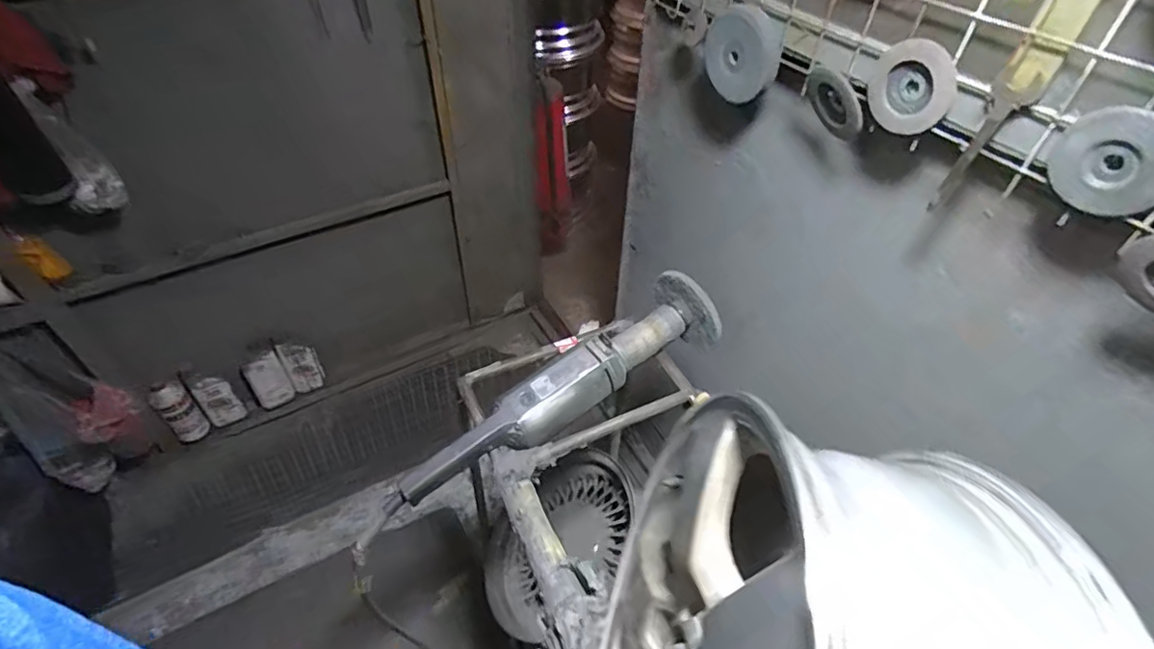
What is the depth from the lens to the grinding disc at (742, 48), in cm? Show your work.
Opposite edges: (742, 4), (742, 104)
True size across the line of sight ≈ 14.3 cm
Size in the image = 104 - 4 = 100 px
Focal length ≈ 560 px
Depth = focal length · true size / size in the image = 560 · 14.3 / 100 = 80.1 cm
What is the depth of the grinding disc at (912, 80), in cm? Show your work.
Opposite edges: (912, 38), (912, 135)
True size across the line of sight ≈ 10.8 cm
Size in the image = 135 - 38 = 97 px
Depth = focal length · true size / size in the image = 560 · 10.8 / 97 = 62.4 cm
